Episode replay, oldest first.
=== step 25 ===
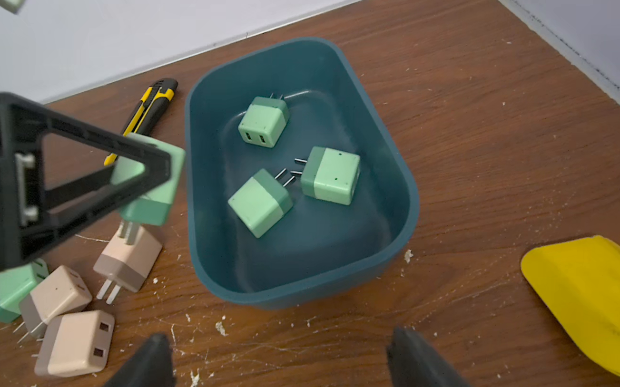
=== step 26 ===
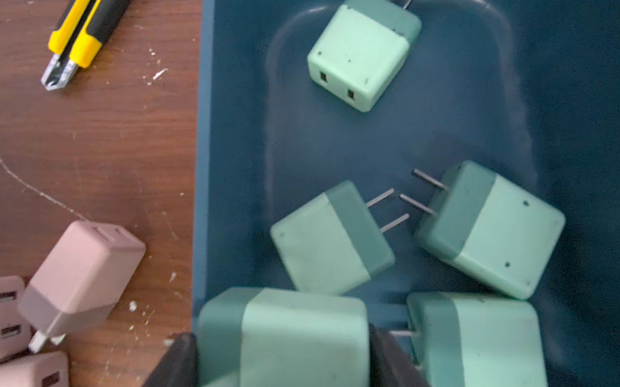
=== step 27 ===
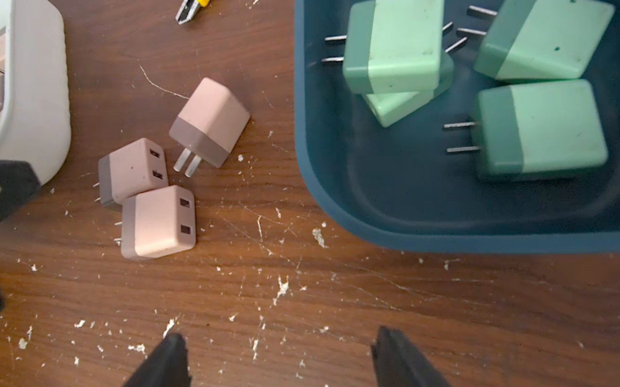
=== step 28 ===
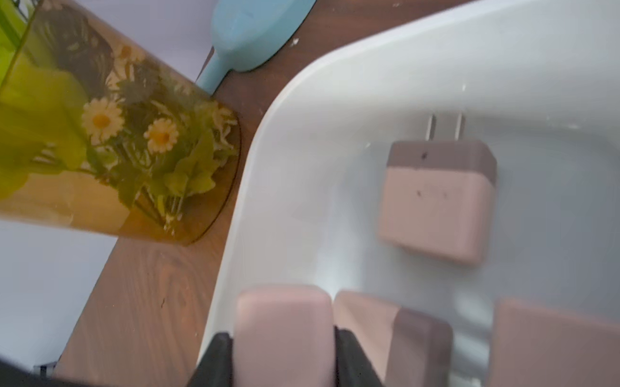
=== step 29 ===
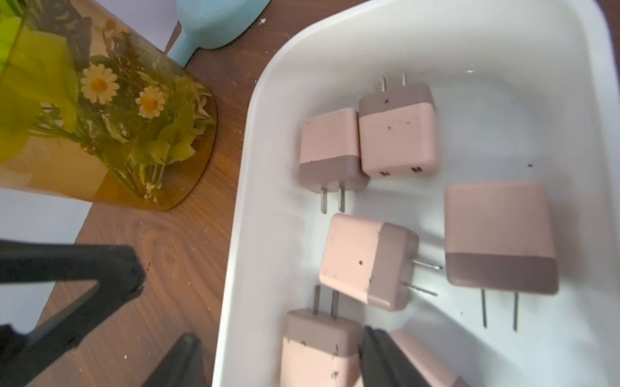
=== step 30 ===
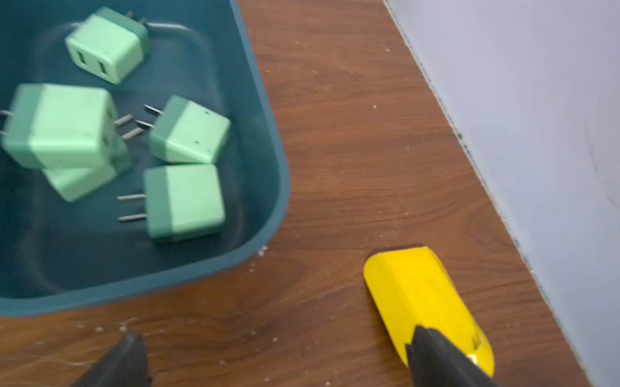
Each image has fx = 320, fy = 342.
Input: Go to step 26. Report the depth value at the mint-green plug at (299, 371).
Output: 0.087 metres.
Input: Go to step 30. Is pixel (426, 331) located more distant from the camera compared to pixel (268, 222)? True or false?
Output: False.
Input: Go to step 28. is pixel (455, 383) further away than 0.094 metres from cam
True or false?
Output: True.
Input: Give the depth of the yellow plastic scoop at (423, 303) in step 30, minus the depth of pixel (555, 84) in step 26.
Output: 0.078 metres.
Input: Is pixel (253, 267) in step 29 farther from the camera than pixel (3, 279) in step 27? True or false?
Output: False.
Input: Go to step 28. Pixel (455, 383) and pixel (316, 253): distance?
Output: 0.081 metres.
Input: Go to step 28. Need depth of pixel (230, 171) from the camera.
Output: 0.279 metres.
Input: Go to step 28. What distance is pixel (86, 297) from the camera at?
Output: 0.446 metres.
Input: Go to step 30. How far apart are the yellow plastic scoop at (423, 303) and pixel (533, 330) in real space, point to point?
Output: 0.125 metres.
